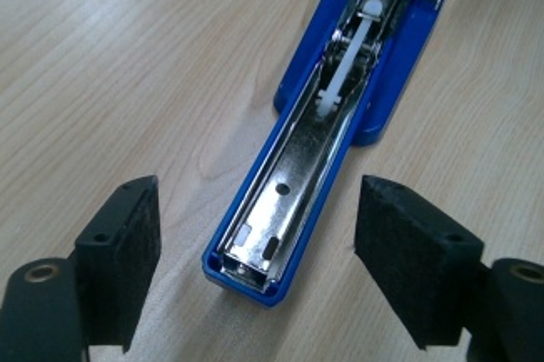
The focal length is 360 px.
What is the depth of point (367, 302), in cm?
13.0
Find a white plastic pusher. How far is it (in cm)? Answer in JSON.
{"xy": [344, 69], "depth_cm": 13.3}
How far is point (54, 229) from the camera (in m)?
0.15
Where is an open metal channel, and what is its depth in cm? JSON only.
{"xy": [287, 204], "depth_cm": 11.3}
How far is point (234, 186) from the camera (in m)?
0.15
